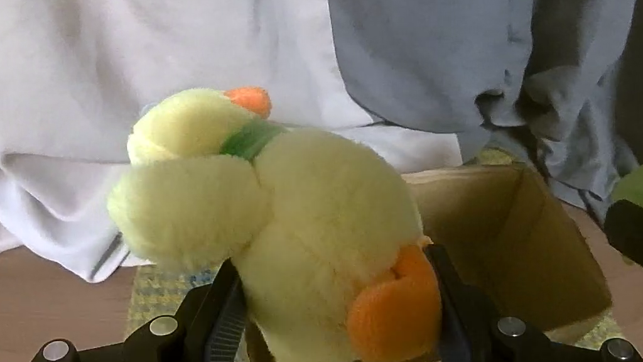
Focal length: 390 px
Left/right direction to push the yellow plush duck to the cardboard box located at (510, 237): right.
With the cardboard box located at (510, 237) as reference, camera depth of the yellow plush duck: closer.
